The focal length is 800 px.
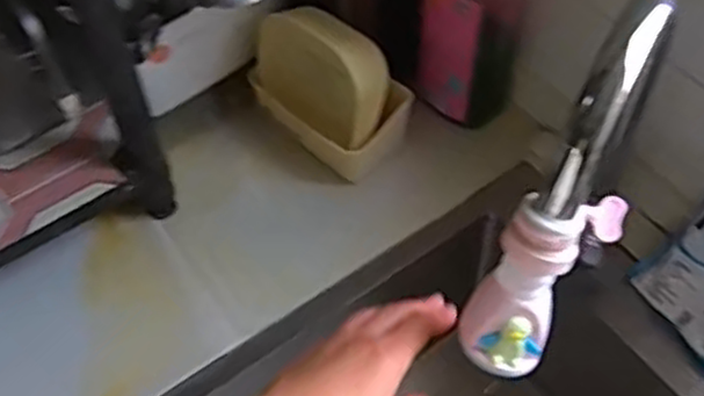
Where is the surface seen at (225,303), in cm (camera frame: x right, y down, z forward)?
(-12.6, 10.4, 80.4)

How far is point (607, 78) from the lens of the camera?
410 mm

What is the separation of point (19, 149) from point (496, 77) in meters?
0.466

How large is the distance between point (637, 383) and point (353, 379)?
0.477 meters

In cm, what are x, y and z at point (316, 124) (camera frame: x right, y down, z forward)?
(-3.5, -7.1, 76.8)

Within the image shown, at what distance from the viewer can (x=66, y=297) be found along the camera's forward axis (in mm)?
733

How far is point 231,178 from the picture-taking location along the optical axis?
836 mm

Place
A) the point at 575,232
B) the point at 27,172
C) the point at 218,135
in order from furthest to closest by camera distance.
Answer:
the point at 218,135 → the point at 27,172 → the point at 575,232

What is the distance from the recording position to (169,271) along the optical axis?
781 mm

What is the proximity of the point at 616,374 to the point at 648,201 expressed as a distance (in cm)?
18.7

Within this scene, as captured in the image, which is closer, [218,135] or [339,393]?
[339,393]

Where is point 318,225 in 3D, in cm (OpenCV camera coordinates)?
(-3.6, 2.9, 86.3)

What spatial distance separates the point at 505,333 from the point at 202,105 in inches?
18.58

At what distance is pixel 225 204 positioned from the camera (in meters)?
0.828

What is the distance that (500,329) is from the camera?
458mm

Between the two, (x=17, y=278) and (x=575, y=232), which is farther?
(x=17, y=278)

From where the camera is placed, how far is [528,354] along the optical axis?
1.532 ft

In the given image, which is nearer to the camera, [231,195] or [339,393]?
[339,393]

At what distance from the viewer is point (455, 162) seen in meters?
0.858

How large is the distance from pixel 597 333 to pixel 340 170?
1.047 feet

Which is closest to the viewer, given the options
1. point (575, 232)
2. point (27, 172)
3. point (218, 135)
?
point (575, 232)

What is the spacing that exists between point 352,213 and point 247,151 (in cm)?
13.0

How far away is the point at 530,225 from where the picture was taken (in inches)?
16.88
